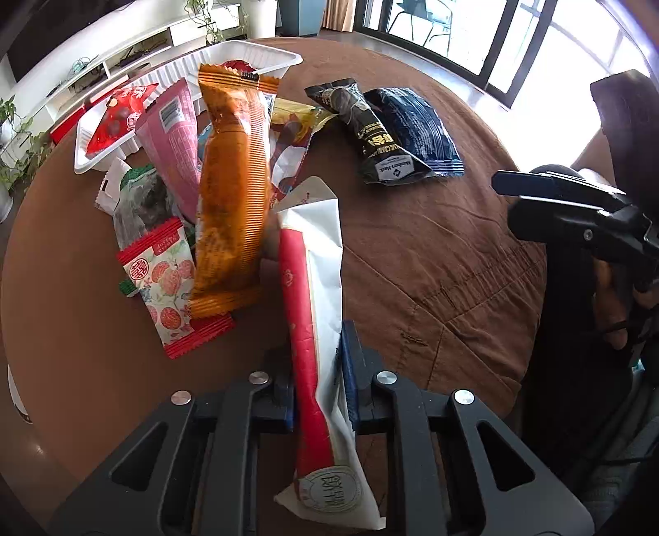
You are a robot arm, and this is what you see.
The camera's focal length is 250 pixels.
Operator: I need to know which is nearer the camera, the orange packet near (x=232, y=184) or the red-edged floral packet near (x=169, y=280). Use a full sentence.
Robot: Of the orange packet near (x=232, y=184) and the red-edged floral packet near (x=169, y=280), the shallower in depth is the orange packet.
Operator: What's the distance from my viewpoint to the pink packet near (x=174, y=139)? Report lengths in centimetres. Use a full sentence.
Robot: Looking through the camera, the pink packet near (x=174, y=139) is about 11.0cm away.
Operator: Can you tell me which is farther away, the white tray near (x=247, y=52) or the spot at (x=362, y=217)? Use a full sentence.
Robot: When the white tray near (x=247, y=52) and the spot at (x=362, y=217) are compared by camera distance, the farther is the white tray near (x=247, y=52).
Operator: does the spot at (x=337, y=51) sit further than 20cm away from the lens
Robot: yes
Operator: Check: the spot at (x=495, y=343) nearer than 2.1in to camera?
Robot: no
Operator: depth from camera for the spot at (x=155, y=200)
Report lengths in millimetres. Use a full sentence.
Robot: From the viewpoint of this photo, the spot at (x=155, y=200) is 125mm away.
